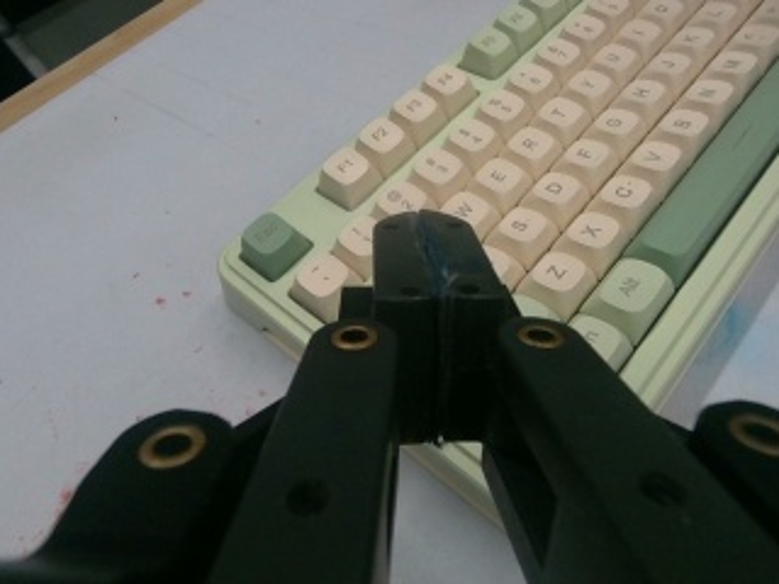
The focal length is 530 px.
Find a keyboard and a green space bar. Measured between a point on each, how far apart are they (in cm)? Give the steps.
Keyboard: pixel (619, 130), depth ≈ 18.0 cm
Green space bar: pixel (675, 237), depth ≈ 15.4 cm
Offset in the image plane ≈ 4.0 cm
Depth offset = 18.0 − 15.4 = 2.6 cm
Straight-line distance = √(offset in the image plane² + depth offset²) = √(4.0² + 2.6²) = 4.8 cm
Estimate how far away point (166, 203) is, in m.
0.262
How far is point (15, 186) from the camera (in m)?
0.303
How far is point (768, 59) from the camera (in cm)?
19.2
